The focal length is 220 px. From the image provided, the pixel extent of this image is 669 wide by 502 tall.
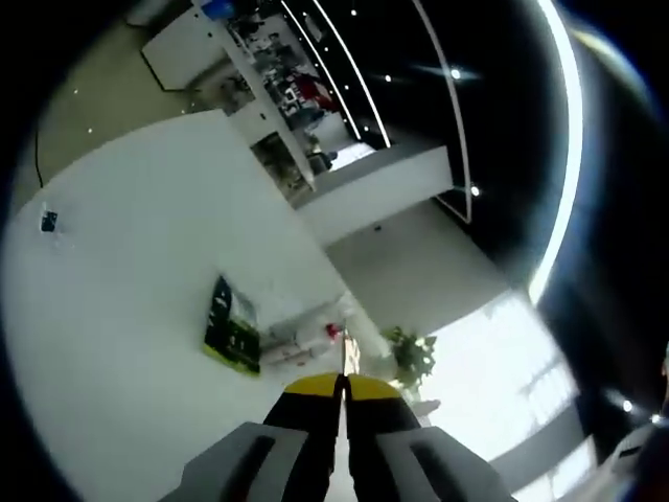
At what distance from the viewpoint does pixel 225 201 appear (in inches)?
17.28

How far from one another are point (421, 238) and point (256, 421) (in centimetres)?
332.4

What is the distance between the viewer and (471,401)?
1.818 m

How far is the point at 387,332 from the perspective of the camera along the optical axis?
1.191 m

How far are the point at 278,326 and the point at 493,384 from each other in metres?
2.559

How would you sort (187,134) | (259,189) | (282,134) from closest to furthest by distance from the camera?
1. (187,134)
2. (259,189)
3. (282,134)

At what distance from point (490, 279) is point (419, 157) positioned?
1.825 m

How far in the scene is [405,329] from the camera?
2580mm

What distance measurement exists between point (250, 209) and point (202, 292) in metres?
0.345

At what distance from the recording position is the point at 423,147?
7.895 feet

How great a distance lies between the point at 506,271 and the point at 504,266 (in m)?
0.088

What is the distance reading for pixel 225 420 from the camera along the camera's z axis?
20.2 centimetres

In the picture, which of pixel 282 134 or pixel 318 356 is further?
pixel 282 134

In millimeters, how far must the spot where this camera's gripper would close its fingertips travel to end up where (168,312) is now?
227

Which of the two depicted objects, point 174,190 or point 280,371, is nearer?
point 174,190

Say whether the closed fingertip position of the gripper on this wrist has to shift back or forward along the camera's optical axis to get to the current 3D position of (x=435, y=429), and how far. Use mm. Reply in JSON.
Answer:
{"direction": "back", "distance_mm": 68}

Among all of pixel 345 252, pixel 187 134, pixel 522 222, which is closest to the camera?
pixel 187 134

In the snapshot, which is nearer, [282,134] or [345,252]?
[282,134]

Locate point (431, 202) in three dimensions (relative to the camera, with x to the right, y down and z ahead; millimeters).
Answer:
(1523, -1246, 3557)

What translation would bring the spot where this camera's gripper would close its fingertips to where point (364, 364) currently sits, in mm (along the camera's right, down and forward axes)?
(92, 370, 835)

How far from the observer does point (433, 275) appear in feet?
9.296

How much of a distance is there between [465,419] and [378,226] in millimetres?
3098

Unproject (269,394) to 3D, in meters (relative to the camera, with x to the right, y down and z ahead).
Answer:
(-0.124, 0.199, 0.309)

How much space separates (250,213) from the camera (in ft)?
1.789

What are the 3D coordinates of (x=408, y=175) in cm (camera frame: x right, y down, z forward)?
(79.3, -122.4, 249.9)

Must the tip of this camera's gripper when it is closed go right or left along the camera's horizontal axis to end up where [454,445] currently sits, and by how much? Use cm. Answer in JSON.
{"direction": "right", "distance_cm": 3.6}

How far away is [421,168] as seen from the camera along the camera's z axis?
2460mm
